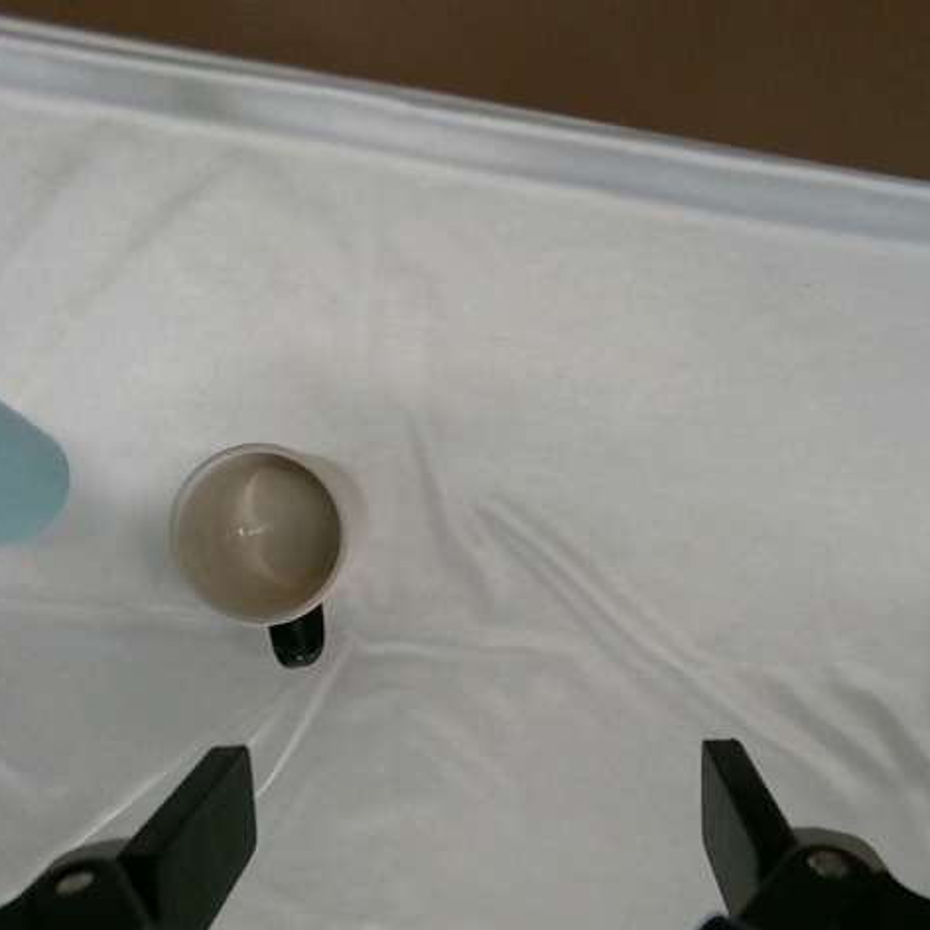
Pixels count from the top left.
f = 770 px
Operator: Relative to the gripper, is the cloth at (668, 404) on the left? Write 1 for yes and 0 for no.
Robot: 0
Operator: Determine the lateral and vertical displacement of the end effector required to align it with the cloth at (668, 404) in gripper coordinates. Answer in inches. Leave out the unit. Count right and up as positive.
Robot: (4, 3)
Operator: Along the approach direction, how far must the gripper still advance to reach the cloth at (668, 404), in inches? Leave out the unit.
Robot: 12
